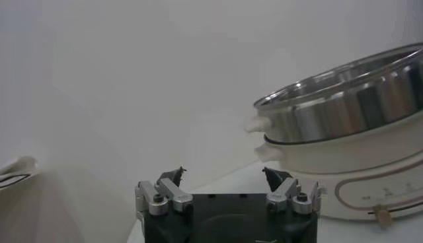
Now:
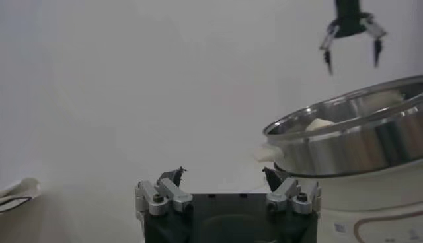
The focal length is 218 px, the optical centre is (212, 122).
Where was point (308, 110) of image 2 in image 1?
[298, 85]
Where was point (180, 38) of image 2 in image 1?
[172, 15]
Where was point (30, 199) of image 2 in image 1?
[28, 175]
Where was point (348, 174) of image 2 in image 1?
[331, 138]
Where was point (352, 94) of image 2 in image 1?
[341, 68]
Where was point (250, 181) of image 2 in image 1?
[243, 158]
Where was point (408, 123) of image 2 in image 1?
[388, 88]
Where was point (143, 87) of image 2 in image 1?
[135, 65]
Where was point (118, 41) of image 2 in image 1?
[109, 18]
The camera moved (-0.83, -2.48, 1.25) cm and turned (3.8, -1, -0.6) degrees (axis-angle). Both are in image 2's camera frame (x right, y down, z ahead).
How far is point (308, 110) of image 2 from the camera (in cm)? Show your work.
Match in image 1: (298, 85)
Lens distortion: small
Without the rotation = (298, 85) rotated by (-3.8, 1, 0.6) degrees = (302, 100)
Disparity in y = 100 - 110 = -10 px
Pixels from centre = 100 - 122 = -22 px
Depth = (focal length * move down - pixels from centre * move ahead) / disparity = (218 * (-2.48) - (-22) * 1.25) / (-10) = (-540.64 - (-27.5)) / (-10) = -513.14 / (-10) = 51.3 cm
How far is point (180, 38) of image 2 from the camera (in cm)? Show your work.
Match in image 1: (172, 15)
Lens distortion: small
Without the rotation = (172, 15) rotated by (-3.8, 1, 0.6) degrees = (178, 32)
Disparity in y = 32 - 38 = -6 px, too small to triangulate
Depth by eye: about 67.5 cm
